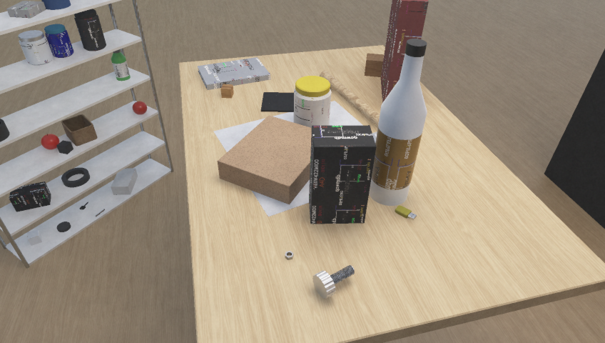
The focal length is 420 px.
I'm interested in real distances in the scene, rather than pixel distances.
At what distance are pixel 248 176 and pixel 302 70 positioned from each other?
0.545m

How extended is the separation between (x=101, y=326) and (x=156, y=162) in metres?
0.954

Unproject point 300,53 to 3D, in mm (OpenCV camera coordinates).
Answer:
(-8, -370, 1328)

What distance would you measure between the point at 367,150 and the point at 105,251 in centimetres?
151.4

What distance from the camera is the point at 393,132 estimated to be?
2.281 feet

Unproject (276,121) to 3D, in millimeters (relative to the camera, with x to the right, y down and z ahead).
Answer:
(-57, -109, 928)

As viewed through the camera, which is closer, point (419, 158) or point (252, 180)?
point (252, 180)

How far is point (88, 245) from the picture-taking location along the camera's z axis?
71.17 inches

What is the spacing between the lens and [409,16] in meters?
0.912

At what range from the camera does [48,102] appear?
168.1 centimetres

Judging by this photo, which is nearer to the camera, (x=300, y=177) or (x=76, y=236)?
(x=300, y=177)

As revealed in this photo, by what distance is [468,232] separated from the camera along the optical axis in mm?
742

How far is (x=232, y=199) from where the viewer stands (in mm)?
799

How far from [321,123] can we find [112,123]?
1.312 metres

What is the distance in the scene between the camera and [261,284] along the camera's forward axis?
650 mm

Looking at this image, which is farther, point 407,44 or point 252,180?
point 252,180

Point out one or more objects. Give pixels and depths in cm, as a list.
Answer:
- USB stick [405,212]: 76.5 cm
- box [340,173]: 67.9 cm
- cube [227,91]: 108.7 cm

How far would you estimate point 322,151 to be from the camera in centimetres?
65.0
